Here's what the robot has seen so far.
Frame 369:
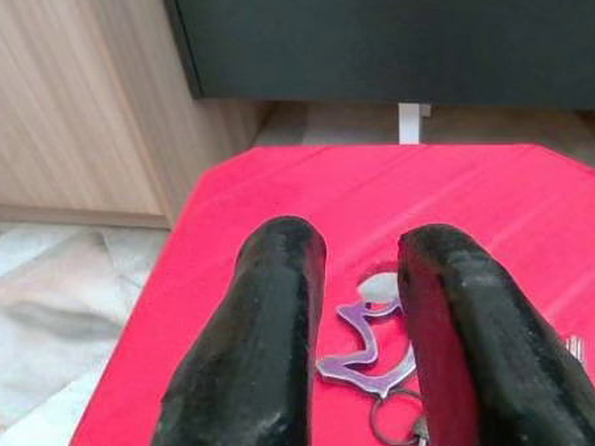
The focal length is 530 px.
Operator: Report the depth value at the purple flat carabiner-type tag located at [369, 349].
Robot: 23.7 cm
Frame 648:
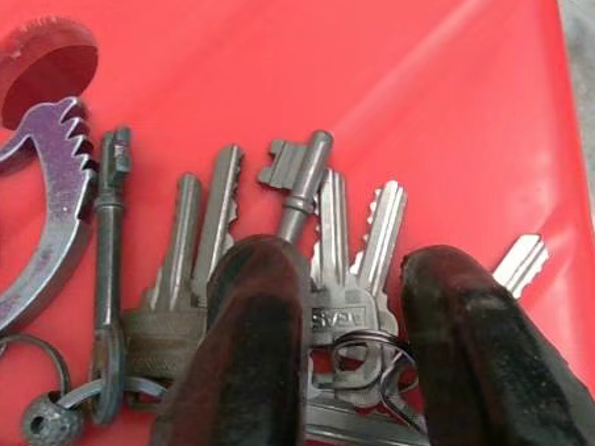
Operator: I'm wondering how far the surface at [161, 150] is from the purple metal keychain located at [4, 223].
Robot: 3.7 cm
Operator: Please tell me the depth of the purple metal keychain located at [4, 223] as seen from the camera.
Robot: 12.4 cm
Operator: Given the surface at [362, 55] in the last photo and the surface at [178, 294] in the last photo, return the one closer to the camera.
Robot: The surface at [178, 294] in the last photo
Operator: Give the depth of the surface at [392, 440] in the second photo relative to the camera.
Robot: 9.1 cm
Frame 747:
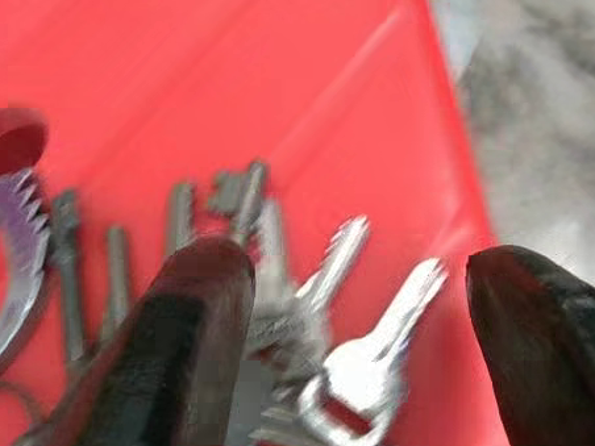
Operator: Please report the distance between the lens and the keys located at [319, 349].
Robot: 10.7 cm
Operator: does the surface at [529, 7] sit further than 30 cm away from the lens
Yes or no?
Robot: Yes
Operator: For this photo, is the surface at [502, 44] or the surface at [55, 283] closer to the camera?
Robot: The surface at [55, 283]
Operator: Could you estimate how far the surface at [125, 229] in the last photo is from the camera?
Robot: 13.4 cm
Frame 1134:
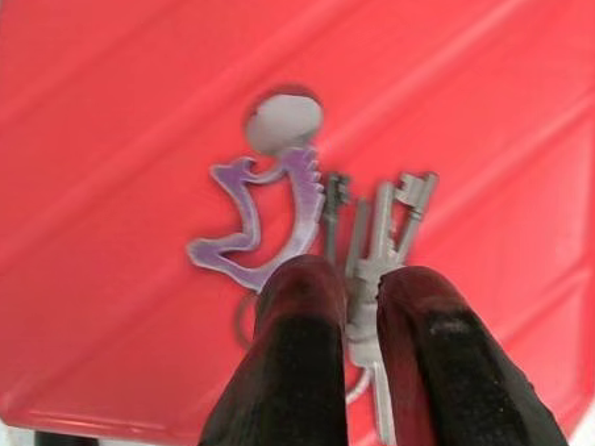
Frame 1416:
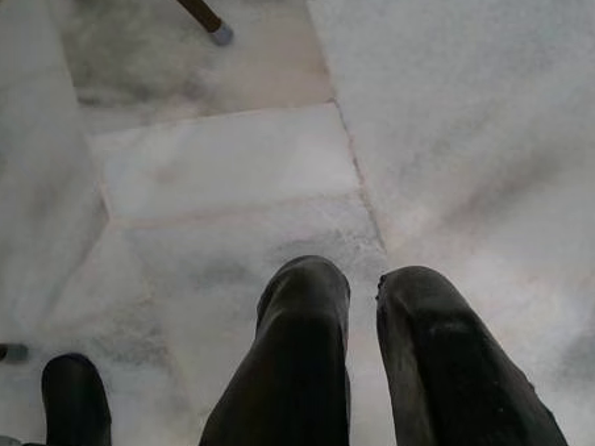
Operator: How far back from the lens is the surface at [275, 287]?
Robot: 9.4 cm
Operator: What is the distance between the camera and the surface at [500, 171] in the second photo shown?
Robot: 11.7 cm
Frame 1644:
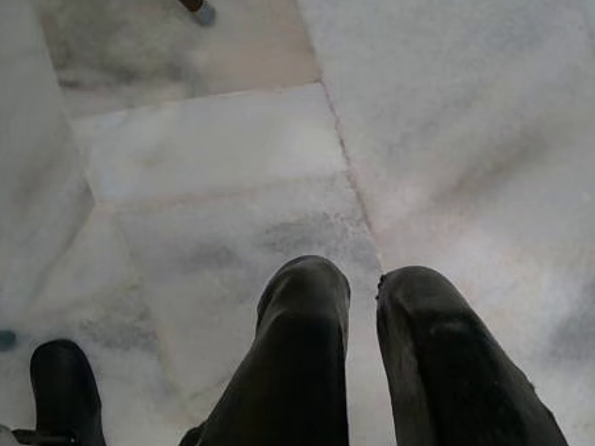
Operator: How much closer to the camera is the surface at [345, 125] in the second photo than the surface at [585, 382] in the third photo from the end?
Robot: 6.3 cm
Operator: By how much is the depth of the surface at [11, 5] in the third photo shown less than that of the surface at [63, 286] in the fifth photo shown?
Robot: 51.4 cm
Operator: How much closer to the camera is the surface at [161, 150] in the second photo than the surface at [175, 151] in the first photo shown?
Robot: 77.8 cm
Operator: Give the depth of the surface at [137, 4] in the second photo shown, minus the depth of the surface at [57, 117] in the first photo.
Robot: -71.1 cm
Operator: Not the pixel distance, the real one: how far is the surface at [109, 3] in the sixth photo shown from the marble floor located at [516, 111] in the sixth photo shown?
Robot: 51.0 cm
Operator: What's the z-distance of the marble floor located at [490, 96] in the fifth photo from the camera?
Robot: 62.9 cm
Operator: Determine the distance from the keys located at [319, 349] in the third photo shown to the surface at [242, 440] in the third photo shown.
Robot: 2.3 cm
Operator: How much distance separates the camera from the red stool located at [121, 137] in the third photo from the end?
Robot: 22.5 cm
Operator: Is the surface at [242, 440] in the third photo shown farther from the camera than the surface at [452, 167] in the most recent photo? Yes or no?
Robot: No
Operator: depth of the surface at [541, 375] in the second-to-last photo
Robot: 60.2 cm
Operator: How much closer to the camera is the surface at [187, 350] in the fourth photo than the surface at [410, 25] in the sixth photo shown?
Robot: 43.3 cm
